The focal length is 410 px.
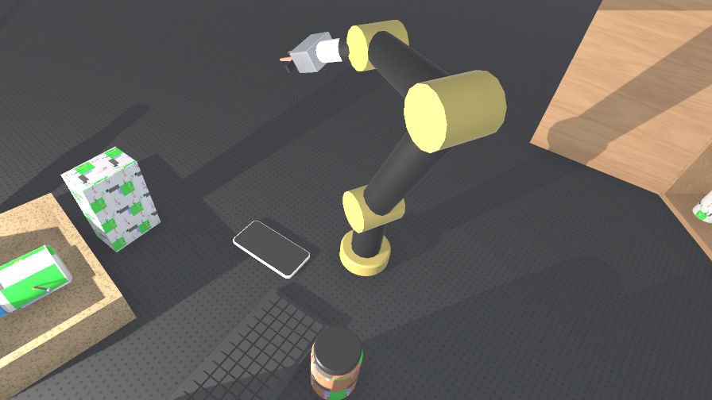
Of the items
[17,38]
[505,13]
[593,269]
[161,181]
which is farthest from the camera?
[505,13]

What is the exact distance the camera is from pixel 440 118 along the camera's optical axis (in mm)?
424

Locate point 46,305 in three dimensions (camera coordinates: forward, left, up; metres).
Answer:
(0.707, 0.534, -0.183)

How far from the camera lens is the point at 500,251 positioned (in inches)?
34.83

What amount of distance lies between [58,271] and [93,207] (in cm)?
12.0

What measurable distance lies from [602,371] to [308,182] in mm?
694

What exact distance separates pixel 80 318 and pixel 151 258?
0.605 ft

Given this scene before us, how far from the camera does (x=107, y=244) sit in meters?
0.800

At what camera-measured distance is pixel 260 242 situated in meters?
0.833

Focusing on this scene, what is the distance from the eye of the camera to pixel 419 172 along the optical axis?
546mm

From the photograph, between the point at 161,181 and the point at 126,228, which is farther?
the point at 161,181

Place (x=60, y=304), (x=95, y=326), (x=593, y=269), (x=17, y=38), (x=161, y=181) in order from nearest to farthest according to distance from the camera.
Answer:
1. (x=95, y=326)
2. (x=60, y=304)
3. (x=593, y=269)
4. (x=161, y=181)
5. (x=17, y=38)

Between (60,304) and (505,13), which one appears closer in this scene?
(60,304)

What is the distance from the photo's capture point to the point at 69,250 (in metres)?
0.786

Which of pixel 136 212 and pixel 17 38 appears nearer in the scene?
pixel 136 212

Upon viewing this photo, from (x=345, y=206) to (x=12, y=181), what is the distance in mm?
748

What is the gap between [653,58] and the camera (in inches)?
35.11

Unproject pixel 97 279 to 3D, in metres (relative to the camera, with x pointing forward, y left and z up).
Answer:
(0.749, 0.473, -0.146)

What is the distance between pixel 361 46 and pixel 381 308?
47.2cm

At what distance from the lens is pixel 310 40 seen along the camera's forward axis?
0.832 m

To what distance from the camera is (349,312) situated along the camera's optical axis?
2.476 feet

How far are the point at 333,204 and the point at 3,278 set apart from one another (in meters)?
0.594

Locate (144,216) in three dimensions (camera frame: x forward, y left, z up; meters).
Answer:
(0.809, 0.418, -0.032)
